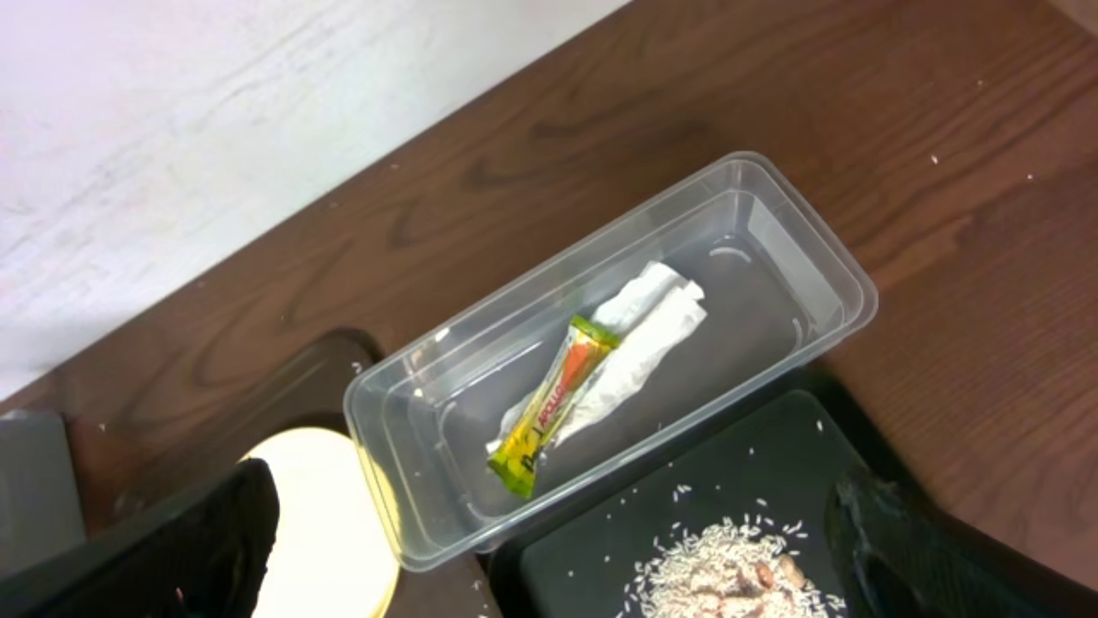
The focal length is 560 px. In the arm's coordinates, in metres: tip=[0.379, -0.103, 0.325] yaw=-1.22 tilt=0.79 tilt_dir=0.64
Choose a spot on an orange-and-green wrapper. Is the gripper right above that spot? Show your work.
Orange-and-green wrapper: pixel (589, 344)
Where the gripper would land: (671, 496)
Gap right in the picture ≈ -0.052 m
Gap up in the picture ≈ 0.110 m
Picture right, in the arm's axes = (cos(yaw), sin(yaw)) = (cos(-1.22), sin(-1.22)) = (0.344, -0.939)
Picture up, in the arm's axes = (-sin(yaw), cos(yaw)) = (0.939, 0.344)
Move = gap right × picture right + gap up × picture up = -0.052 × (0.344, -0.939) + 0.110 × (0.939, 0.344) = (0.085, 0.087) m
Target = tip + move = (0.379, -0.103) + (0.085, 0.087) = (0.464, -0.016) m
Distance to move = √(0.085² + 0.087²) = 0.122 m
Lined up (within 0.02 m)? 0.122 ≥ 0.02, so no
